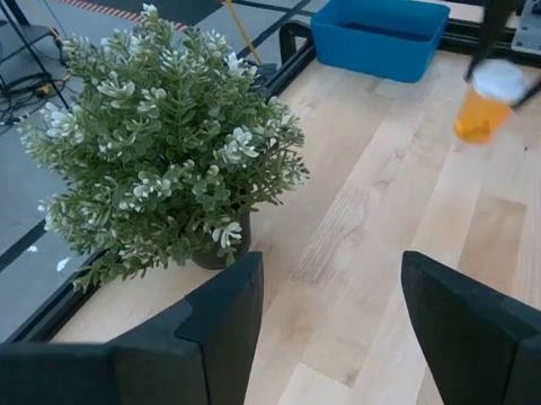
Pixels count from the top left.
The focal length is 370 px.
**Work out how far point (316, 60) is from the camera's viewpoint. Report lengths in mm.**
591

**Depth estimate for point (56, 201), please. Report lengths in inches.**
10

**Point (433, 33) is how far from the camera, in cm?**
55

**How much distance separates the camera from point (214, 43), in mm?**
256

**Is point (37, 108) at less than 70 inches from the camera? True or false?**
False

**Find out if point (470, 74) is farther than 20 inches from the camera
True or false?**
False

